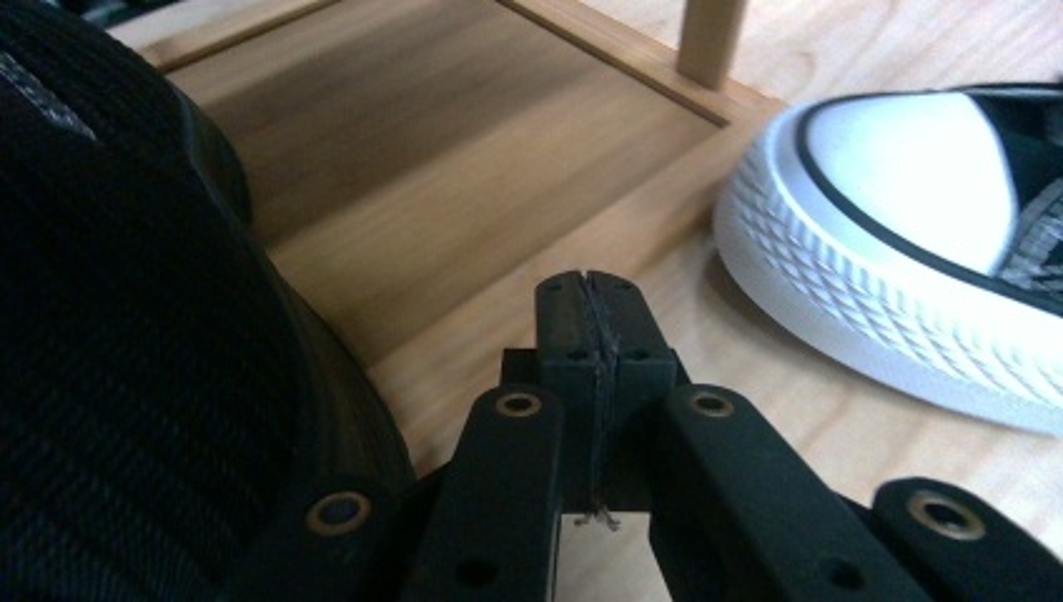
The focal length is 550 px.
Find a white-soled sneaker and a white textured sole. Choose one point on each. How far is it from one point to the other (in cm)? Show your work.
White-soled sneaker: at (891, 206), depth ≈ 11.2 cm
White textured sole: at (923, 332), depth ≈ 11.1 cm
Difference across the image ≈ 2.7 cm
Depth difference = 11.2 − 11.1 = 0.1 cm
Total distance = √(difference across the image² + depth difference²) = √(2.7² + 0.1²) = 2.7 cm
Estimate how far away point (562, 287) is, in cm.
9.9
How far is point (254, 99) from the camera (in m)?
0.218
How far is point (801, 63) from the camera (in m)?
0.218
